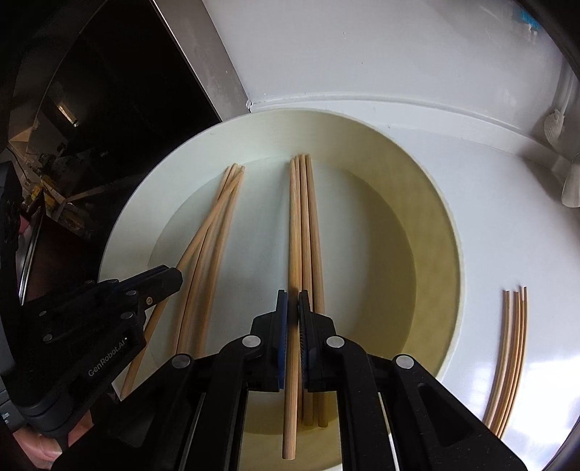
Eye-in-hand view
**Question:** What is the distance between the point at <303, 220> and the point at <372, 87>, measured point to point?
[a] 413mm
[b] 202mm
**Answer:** [b]

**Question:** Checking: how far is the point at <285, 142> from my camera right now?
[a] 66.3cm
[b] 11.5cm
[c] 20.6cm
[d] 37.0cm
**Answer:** [c]

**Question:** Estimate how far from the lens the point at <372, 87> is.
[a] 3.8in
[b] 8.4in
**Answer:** [b]

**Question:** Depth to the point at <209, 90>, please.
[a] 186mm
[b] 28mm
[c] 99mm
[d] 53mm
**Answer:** [a]

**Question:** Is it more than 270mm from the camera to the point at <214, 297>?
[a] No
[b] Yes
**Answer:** [a]

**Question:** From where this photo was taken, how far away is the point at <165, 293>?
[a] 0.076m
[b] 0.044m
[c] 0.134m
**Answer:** [c]

